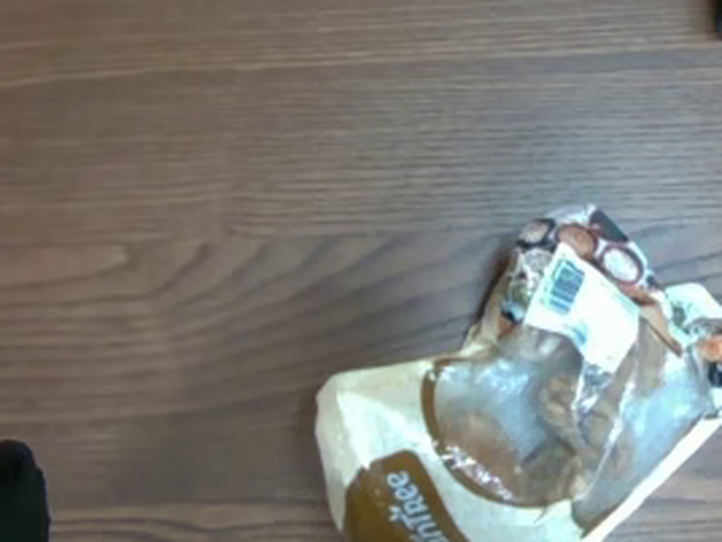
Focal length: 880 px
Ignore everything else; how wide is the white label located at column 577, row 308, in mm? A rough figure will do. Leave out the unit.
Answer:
32
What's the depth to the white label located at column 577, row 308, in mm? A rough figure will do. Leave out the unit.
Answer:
387
